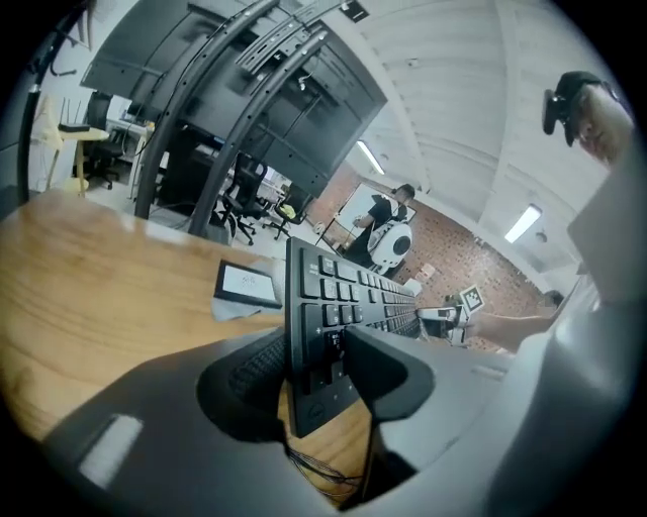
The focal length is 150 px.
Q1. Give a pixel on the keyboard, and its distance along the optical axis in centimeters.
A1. x=325, y=313, 10.1 centimetres

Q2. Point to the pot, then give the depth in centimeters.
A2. Not in this picture

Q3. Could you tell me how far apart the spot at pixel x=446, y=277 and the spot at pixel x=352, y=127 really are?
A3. 343.7 centimetres

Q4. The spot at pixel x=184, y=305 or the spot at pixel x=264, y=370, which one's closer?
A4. The spot at pixel x=264, y=370

